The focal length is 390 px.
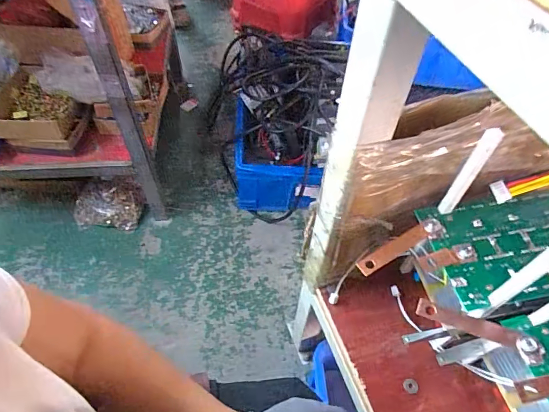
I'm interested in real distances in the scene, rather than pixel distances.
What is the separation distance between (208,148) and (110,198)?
0.387m

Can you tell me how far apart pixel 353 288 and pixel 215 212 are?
0.730m

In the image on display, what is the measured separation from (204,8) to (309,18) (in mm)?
522

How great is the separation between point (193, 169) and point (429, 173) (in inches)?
40.72

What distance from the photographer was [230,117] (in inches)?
53.46

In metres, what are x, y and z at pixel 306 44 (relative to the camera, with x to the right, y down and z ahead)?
(0.101, -0.510, 1.224)

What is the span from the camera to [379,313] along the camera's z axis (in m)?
0.562

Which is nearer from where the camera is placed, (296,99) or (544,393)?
(544,393)

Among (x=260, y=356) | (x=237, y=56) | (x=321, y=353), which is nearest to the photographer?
(x=321, y=353)

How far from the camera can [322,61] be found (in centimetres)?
108.5

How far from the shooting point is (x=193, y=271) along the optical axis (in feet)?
3.635

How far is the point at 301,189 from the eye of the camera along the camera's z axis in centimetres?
114.5

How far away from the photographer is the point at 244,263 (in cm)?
111.6

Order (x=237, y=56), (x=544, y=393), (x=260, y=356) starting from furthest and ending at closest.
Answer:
(x=237, y=56) > (x=260, y=356) > (x=544, y=393)

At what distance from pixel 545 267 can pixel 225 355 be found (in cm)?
79.3

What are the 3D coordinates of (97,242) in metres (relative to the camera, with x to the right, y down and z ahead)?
(-0.528, 0.109, 1.159)

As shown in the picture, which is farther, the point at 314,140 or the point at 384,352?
the point at 314,140

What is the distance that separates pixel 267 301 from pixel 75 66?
2.566 ft

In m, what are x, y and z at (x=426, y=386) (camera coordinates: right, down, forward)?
(0.199, 0.237, 0.508)

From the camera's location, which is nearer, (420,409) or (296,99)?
(420,409)

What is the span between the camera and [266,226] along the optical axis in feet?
3.914

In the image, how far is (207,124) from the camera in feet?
4.657

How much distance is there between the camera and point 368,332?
54.7 cm
